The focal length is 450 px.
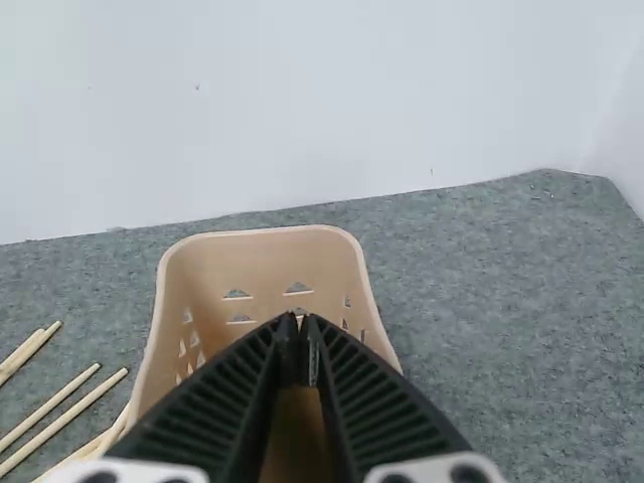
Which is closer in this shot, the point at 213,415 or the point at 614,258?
the point at 213,415

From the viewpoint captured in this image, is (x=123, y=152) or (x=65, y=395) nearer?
(x=65, y=395)

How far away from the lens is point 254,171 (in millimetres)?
378

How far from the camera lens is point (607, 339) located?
27.6cm

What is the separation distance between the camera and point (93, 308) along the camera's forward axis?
0.918 ft

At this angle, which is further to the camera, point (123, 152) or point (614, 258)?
point (123, 152)

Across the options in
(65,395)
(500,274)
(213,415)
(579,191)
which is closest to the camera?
(213,415)

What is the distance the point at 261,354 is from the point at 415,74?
1.091ft

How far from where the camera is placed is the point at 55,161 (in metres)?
0.363

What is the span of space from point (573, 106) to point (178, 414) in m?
0.466

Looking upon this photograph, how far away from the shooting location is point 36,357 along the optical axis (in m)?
0.258

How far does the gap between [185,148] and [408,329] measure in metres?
0.242

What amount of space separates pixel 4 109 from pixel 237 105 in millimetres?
170

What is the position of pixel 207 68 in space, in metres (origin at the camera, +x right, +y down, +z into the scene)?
(-0.094, -0.131, 0.345)

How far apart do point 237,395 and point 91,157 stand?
13.40 inches

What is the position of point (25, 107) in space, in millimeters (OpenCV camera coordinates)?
(-227, -100, 337)

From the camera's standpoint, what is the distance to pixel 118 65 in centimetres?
33.0

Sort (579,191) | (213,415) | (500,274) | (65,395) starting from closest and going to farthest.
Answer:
(213,415)
(65,395)
(500,274)
(579,191)

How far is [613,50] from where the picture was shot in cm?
40.7

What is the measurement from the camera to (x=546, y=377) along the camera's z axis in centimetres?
25.9

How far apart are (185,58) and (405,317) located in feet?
0.801

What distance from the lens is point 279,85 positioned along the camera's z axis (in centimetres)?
36.6

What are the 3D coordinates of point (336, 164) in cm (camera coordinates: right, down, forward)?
(0.4, -6.8, 39.6)
